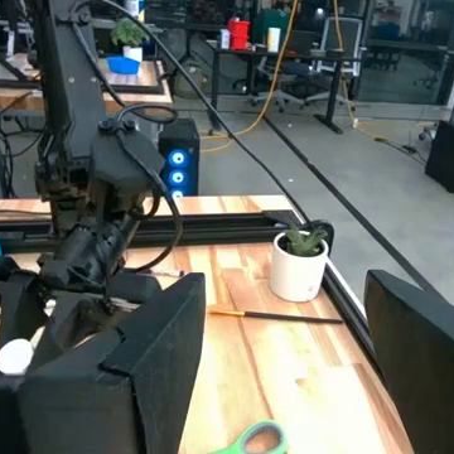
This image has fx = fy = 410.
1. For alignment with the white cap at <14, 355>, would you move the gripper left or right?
left
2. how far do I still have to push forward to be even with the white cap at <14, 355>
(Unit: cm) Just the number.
16.9
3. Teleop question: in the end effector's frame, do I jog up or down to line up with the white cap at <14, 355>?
down
